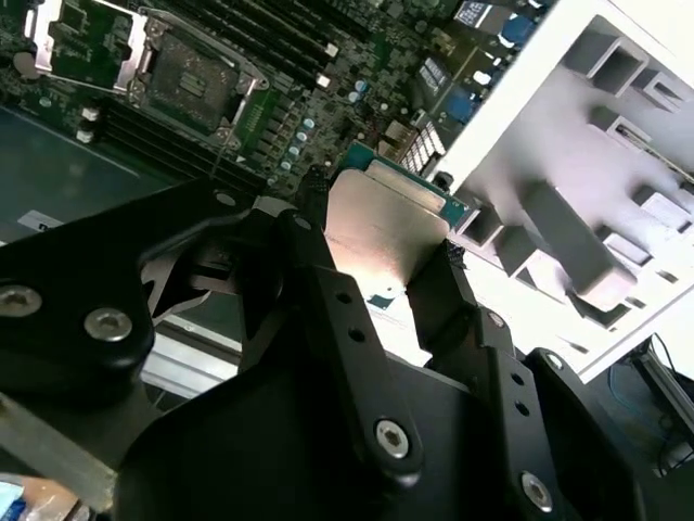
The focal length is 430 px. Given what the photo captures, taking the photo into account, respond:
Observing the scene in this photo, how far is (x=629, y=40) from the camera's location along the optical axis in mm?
312

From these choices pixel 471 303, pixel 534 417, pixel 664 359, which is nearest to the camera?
pixel 534 417

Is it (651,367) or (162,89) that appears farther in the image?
(651,367)

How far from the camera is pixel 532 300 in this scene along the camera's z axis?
459 mm

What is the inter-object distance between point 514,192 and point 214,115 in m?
0.266

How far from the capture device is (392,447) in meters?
0.061

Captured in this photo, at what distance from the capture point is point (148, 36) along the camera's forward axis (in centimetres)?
30.8

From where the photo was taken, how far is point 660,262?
0.426 m

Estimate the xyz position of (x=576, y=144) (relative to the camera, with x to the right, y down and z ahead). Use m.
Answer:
(0.195, -0.096, 0.360)

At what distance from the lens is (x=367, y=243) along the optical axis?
148 mm

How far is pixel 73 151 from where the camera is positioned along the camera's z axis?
1.128 feet

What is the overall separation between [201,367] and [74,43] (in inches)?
14.46

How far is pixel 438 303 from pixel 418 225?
0.027m

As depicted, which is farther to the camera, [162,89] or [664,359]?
[664,359]

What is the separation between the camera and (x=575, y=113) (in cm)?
34.6

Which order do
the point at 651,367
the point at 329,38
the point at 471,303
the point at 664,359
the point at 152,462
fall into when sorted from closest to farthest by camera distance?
the point at 152,462, the point at 471,303, the point at 329,38, the point at 651,367, the point at 664,359

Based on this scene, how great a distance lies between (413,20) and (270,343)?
0.289 m

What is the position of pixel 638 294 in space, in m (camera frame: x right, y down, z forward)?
(0.310, 0.038, 0.450)

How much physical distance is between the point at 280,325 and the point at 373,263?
68mm

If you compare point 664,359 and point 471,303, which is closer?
point 471,303

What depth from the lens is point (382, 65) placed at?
319mm

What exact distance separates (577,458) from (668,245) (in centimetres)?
41.3

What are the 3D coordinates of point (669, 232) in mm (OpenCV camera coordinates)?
(305, -24, 400)
